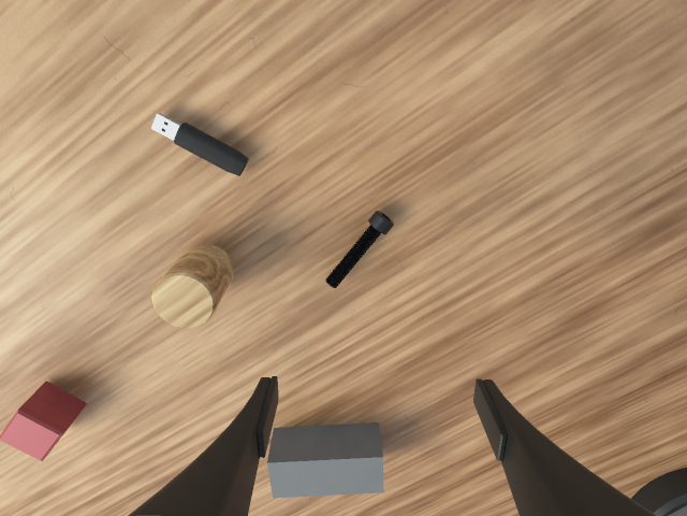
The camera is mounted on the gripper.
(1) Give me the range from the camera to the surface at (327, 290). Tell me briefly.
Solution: It's about 25.0 cm away.
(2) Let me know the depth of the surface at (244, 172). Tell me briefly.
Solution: Maybe 22.4 cm.
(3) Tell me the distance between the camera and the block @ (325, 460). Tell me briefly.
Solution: Estimated at 26.1 cm.
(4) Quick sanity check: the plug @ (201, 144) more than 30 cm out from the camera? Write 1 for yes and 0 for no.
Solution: 0
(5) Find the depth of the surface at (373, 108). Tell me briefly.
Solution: It's roughly 21.3 cm from the lens.
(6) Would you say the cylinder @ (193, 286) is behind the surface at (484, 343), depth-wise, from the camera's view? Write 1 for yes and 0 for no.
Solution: 0
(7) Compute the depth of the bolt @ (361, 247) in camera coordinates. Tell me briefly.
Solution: Somewhere near 23.1 cm.
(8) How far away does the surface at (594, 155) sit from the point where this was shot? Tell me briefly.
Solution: Around 22.3 cm.
